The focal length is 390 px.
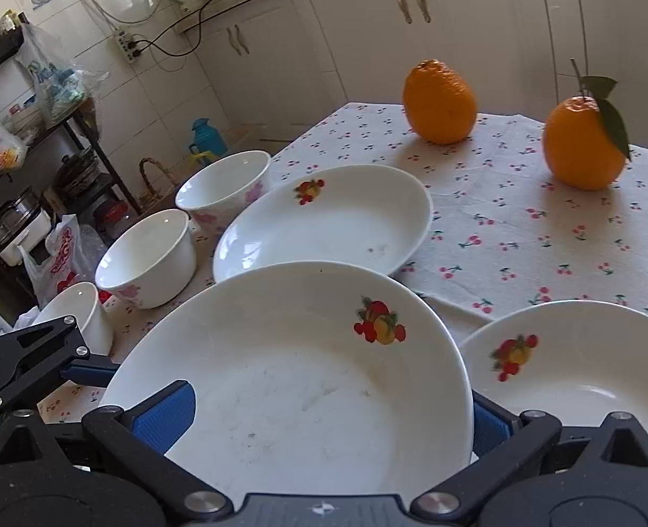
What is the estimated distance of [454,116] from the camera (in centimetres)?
37.7

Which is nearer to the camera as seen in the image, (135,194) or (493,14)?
(493,14)

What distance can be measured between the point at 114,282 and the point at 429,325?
334 millimetres

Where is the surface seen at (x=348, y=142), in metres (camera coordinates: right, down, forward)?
(0.031, -0.152, 0.483)

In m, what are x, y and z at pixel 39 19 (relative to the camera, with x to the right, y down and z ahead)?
(-1.201, -1.078, 1.117)

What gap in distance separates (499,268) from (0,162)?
138.4 cm

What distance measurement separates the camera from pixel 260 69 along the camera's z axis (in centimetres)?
152.4

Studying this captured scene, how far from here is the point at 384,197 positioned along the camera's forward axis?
1.137 feet

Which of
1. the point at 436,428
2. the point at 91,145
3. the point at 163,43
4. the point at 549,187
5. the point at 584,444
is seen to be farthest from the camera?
the point at 163,43

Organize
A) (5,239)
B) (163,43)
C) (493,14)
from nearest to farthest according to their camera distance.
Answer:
(493,14) → (5,239) → (163,43)

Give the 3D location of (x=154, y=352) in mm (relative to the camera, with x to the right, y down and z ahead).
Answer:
(-85, 44, 183)

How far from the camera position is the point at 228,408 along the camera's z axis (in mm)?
174

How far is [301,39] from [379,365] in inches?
55.17

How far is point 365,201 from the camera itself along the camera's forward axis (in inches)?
14.30

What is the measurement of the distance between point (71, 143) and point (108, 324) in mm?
1527

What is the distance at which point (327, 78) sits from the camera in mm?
1334

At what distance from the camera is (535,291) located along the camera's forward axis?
0.242m

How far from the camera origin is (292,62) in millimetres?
1381

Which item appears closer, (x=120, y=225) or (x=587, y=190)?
(x=587, y=190)

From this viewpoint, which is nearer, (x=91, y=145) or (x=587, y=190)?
(x=587, y=190)

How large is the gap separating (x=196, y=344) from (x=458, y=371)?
12.8cm

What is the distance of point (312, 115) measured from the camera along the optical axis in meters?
1.539

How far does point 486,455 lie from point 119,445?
0.076 m
